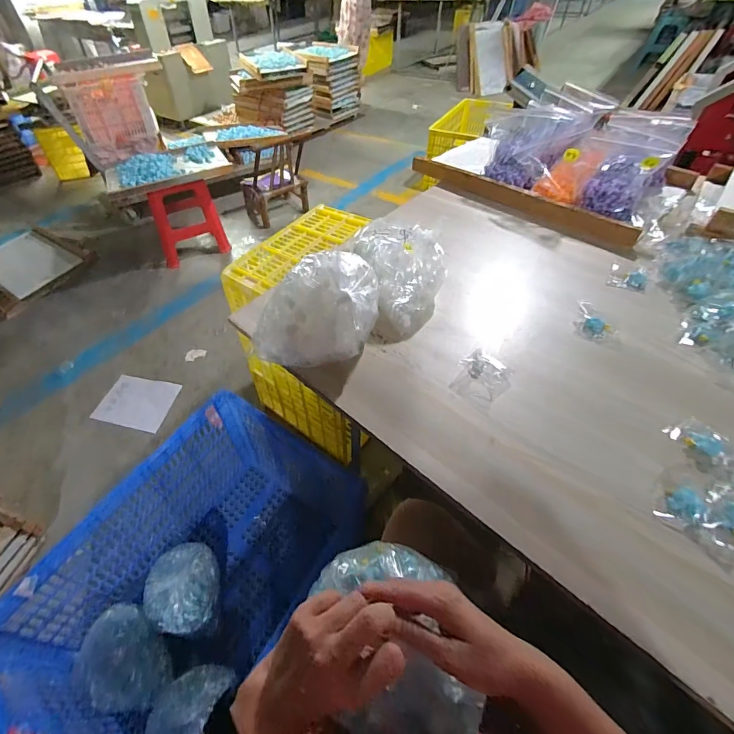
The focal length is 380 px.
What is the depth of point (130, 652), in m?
0.801
